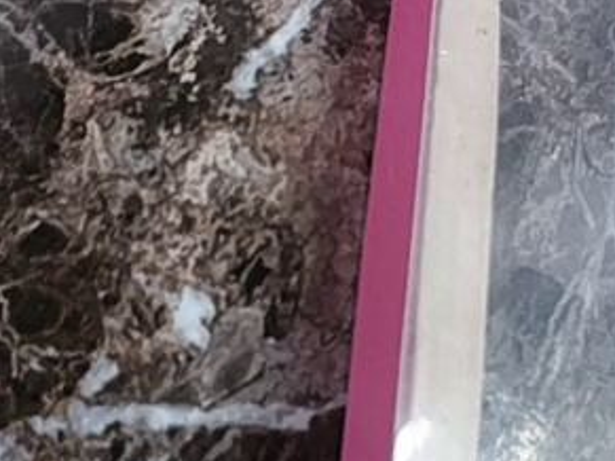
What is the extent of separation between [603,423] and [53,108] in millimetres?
132

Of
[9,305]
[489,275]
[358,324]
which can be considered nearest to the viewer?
[9,305]

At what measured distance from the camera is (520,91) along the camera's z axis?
16.3cm

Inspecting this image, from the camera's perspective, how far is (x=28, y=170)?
108mm

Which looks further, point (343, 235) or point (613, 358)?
point (613, 358)

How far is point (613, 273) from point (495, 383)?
0.156ft

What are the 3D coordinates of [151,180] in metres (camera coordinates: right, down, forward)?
(-0.026, -0.008, 0.117)

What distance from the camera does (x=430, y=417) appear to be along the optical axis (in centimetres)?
11.7

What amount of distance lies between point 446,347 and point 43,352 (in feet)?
0.219

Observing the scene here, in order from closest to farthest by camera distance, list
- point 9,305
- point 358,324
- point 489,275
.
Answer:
point 9,305 → point 358,324 → point 489,275

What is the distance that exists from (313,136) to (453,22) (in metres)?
0.037

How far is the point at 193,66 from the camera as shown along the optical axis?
125 millimetres

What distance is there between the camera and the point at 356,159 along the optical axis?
137mm

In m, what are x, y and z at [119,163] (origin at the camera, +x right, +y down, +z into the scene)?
(-0.031, -0.011, 0.116)

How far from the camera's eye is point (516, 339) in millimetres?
145

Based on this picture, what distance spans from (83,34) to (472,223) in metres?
0.078

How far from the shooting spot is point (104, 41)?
0.119 meters

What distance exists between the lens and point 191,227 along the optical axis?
4.68 inches

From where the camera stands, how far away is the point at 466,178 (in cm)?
13.3

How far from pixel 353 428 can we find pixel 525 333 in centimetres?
5.0

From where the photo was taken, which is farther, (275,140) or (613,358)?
(613,358)

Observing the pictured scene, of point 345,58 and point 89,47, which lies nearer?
point 89,47

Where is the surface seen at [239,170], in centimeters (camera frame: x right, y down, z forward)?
(-1.2, -1.0, 12.5)
